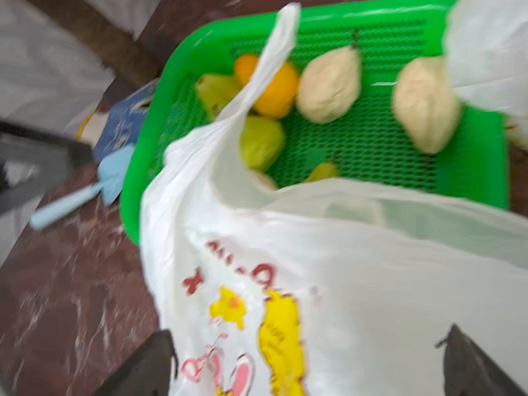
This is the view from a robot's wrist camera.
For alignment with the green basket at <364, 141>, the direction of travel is right.
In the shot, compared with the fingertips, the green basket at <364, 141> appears higher.
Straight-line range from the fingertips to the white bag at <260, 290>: 0.110m.
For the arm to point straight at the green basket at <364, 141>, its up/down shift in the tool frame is 0.080m down.
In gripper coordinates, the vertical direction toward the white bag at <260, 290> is down.
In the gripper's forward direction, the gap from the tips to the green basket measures 0.303m.
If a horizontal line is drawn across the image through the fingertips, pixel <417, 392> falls below it.
